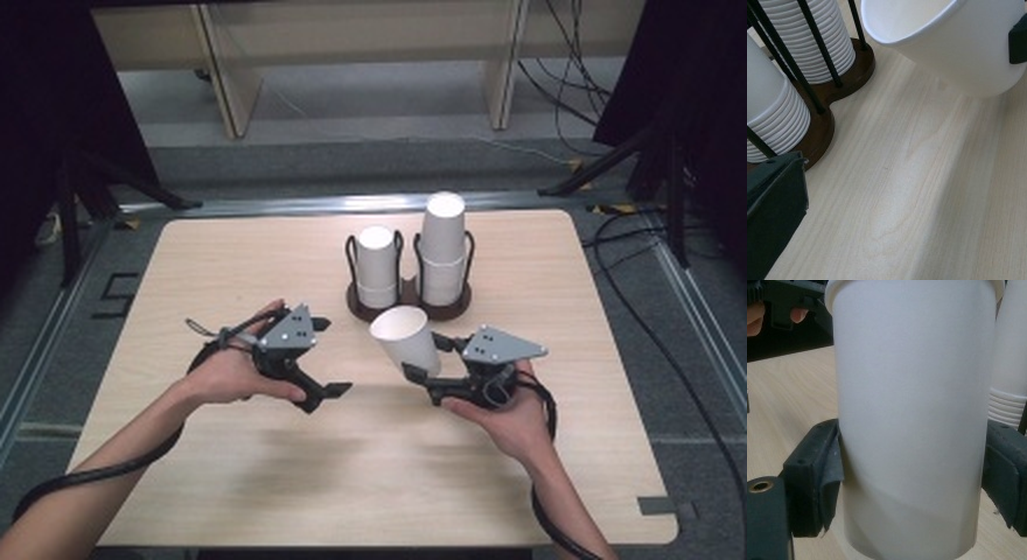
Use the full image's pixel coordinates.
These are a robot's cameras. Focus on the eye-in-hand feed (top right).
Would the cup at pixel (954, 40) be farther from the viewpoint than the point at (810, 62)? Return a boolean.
false

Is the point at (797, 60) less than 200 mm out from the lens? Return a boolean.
false

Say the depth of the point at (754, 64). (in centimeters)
around 19 cm

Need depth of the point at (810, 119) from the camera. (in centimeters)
around 25 cm

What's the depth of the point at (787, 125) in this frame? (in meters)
around 0.22 m

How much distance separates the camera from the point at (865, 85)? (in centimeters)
around 28 cm

